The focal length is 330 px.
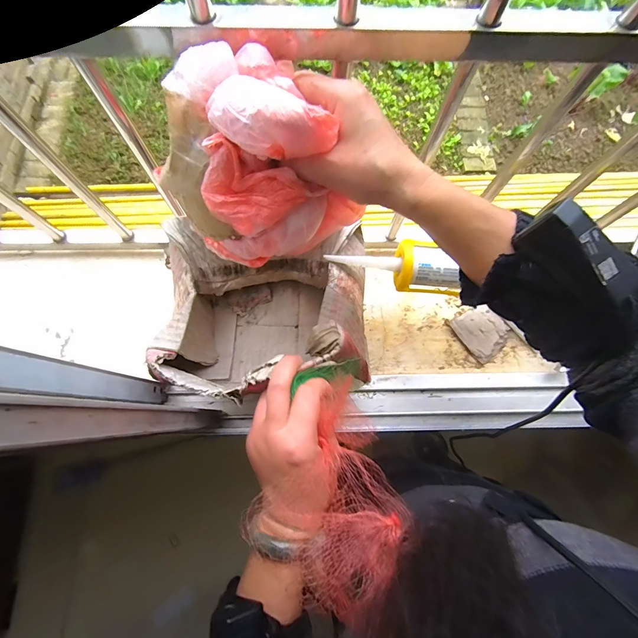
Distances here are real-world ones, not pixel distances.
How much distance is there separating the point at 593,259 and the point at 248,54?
258 mm

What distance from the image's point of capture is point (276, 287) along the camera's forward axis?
49.9 centimetres

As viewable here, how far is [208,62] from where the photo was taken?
21.7 cm

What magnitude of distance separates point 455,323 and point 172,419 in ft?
1.28

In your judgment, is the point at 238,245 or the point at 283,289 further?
the point at 283,289

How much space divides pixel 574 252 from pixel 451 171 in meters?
2.72

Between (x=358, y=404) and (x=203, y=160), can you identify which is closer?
(x=203, y=160)

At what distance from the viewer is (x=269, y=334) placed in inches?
18.46

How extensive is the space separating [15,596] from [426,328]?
73.37 inches

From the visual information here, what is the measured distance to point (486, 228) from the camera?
243mm

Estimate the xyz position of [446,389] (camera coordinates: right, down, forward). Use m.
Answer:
(0.166, 0.092, 0.436)

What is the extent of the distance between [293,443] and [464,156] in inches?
111.21

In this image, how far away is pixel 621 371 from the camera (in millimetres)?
234

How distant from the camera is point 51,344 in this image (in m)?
0.46

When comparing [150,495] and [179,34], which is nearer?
[179,34]

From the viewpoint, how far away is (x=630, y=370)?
0.753 feet

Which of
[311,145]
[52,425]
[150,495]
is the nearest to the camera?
[52,425]

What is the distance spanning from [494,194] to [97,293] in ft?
1.87

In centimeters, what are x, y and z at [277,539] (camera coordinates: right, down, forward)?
(-3.4, 17.9, 27.2)

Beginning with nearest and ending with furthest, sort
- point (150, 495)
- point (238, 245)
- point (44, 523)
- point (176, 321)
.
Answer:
point (238, 245), point (176, 321), point (44, 523), point (150, 495)

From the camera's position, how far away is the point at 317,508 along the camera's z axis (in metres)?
0.26

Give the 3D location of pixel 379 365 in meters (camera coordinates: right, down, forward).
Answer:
(0.084, 0.064, 0.462)

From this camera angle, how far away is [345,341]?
0.33m
